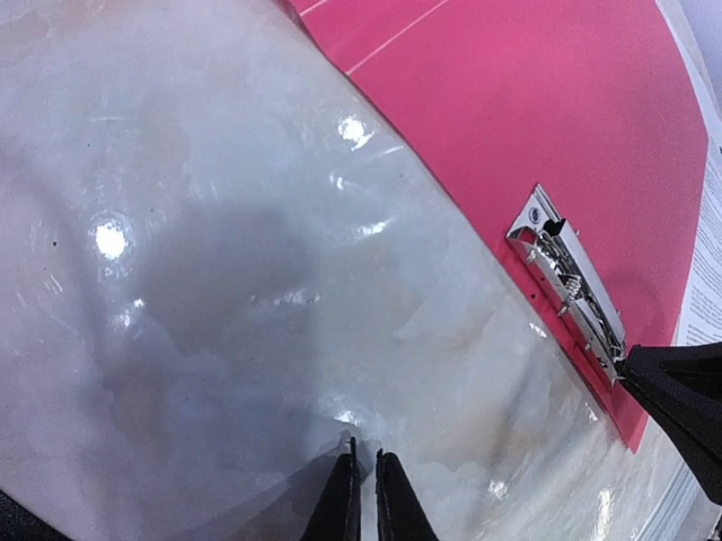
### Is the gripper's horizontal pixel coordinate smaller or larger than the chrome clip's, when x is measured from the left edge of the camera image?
Smaller

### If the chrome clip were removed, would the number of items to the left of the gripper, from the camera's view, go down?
No

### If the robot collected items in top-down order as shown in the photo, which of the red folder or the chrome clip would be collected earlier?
The red folder

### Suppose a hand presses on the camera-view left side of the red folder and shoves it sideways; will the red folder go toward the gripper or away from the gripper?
Away from the gripper

